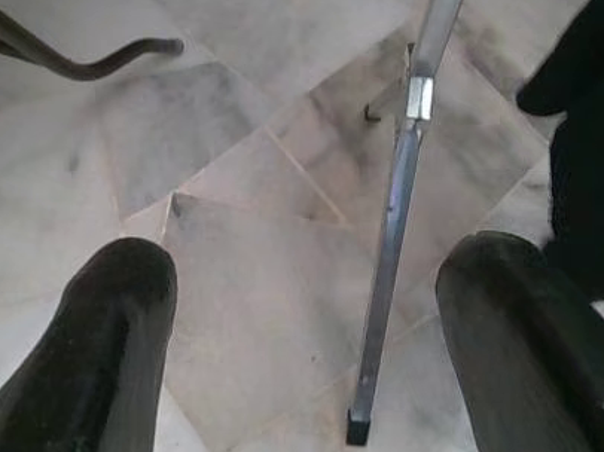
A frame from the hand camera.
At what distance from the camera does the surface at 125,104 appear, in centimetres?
85
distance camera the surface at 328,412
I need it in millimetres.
676
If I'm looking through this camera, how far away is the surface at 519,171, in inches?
35
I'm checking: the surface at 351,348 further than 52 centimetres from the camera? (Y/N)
Y.
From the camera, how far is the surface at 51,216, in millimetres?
755
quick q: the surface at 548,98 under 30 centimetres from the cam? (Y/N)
N.
